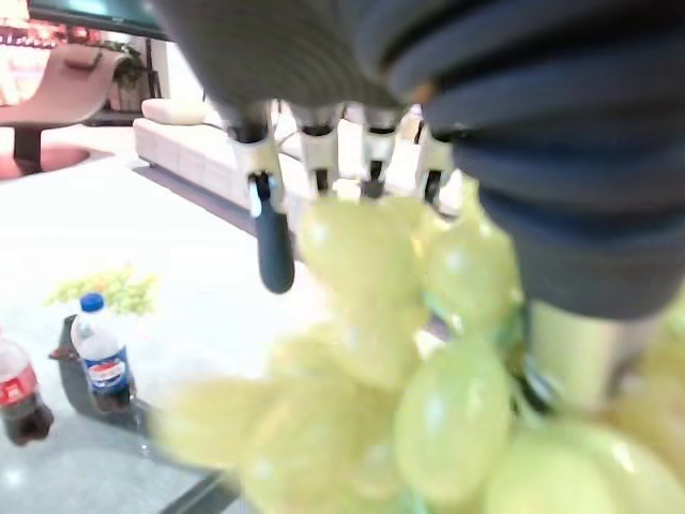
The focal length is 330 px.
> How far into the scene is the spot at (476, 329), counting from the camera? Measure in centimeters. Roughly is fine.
8 cm
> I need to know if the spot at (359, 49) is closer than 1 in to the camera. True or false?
false
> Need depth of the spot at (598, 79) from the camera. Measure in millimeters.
60 mm
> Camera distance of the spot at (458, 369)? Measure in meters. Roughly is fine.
0.08 m
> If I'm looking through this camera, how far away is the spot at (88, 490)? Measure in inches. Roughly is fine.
19 in
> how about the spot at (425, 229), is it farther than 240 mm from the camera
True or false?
false
